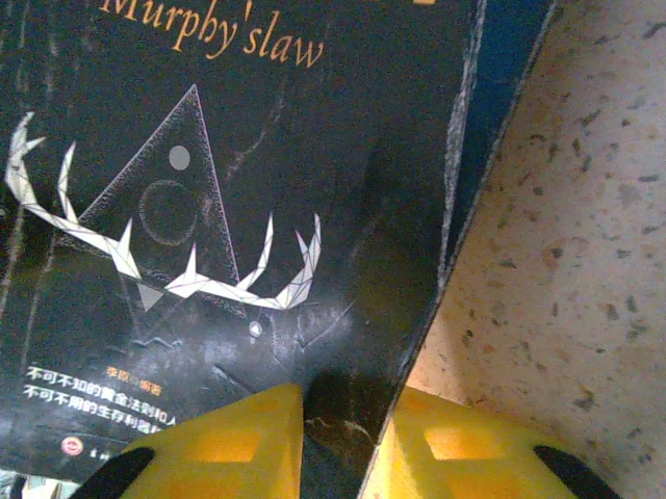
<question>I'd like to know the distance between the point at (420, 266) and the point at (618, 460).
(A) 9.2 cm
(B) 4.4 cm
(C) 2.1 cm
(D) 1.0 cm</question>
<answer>B</answer>
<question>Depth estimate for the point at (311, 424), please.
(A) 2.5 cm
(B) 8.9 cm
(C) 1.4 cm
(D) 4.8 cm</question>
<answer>B</answer>
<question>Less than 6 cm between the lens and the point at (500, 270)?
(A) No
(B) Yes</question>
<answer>A</answer>
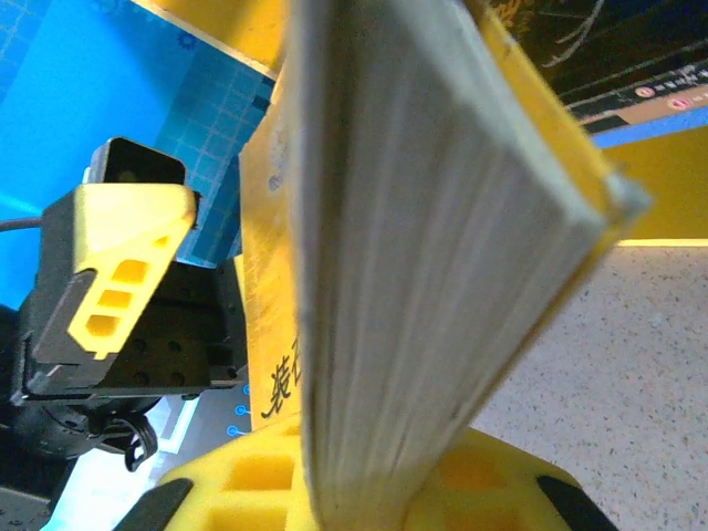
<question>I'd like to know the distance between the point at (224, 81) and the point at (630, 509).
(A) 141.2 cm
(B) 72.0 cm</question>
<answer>B</answer>
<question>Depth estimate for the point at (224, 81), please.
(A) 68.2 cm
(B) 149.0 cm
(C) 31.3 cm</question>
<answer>A</answer>
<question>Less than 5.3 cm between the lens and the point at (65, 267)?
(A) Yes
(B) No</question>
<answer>B</answer>
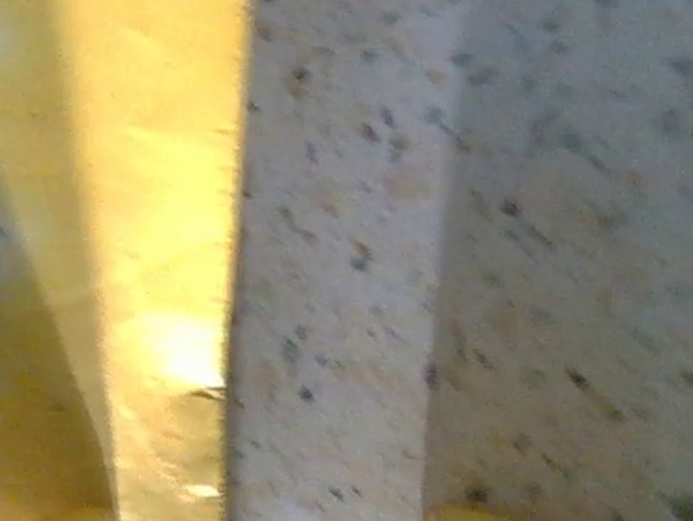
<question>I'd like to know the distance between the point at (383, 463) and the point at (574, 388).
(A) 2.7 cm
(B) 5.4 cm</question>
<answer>A</answer>
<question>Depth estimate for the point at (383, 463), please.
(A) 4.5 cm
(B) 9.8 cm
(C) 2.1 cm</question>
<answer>B</answer>
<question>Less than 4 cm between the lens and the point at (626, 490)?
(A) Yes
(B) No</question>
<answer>B</answer>
